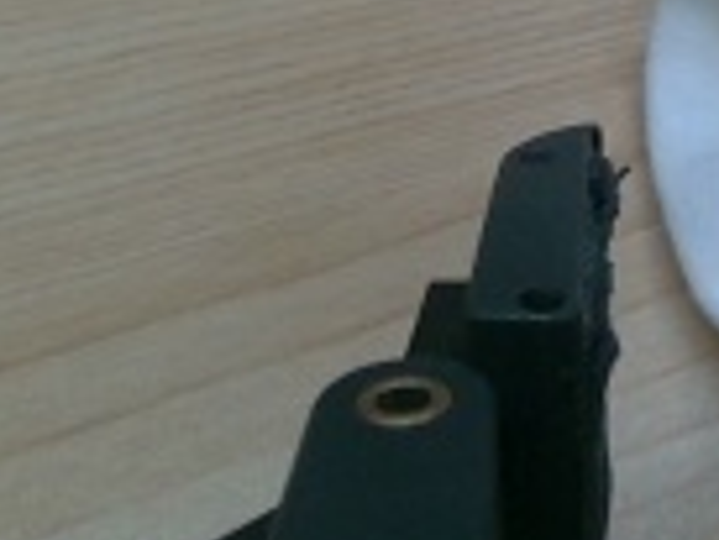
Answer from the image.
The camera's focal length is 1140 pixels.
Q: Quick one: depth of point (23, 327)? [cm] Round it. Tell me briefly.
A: Point (23, 327) lies at roughly 15 cm from the camera.
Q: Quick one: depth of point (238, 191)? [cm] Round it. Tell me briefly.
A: Point (238, 191) lies at roughly 16 cm from the camera.
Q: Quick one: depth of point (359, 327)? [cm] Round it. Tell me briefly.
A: Point (359, 327) lies at roughly 15 cm from the camera.
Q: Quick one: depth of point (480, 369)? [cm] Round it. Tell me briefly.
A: Point (480, 369) lies at roughly 8 cm from the camera.
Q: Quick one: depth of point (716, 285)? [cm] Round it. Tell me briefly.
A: Point (716, 285) lies at roughly 14 cm from the camera.
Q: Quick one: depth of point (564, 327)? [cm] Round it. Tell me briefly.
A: Point (564, 327) lies at roughly 7 cm from the camera.
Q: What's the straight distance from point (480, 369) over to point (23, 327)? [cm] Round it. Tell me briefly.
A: Point (23, 327) lies at a distance from point (480, 369) of about 9 cm.
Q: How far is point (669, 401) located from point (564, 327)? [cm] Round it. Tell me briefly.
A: The direct distance between point (669, 401) and point (564, 327) works out to 7 cm.
